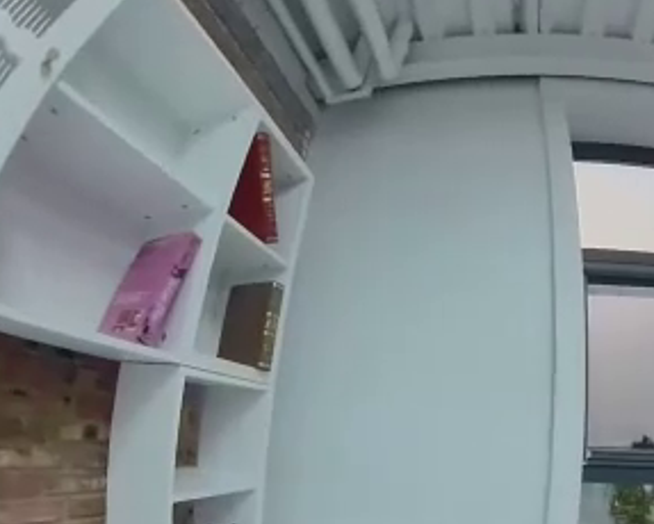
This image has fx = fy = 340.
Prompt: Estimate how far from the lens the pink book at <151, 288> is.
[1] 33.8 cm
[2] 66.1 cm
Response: 2

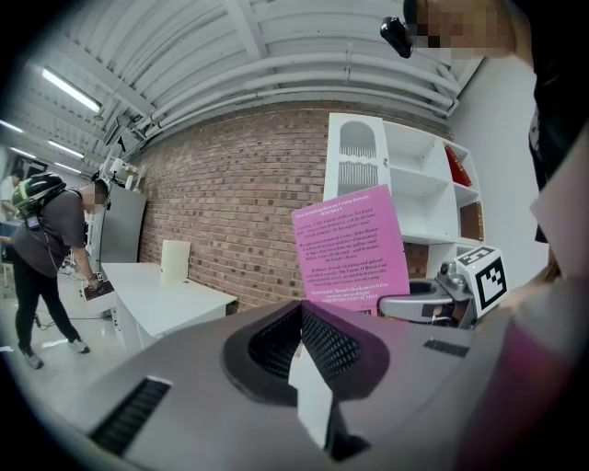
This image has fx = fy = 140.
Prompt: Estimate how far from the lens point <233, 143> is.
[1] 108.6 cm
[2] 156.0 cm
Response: 1

